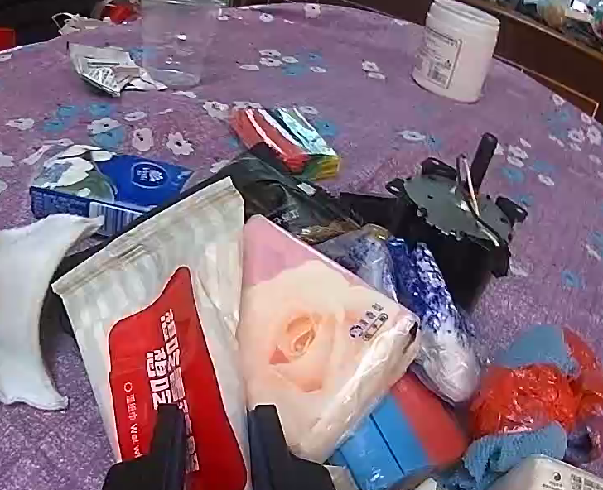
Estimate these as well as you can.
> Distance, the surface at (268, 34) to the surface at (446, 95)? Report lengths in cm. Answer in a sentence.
It's about 23.0cm.
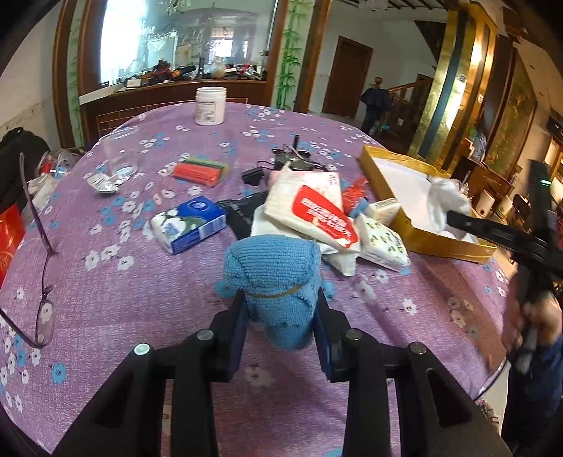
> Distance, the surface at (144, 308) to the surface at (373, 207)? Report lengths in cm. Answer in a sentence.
It's about 27.3cm.
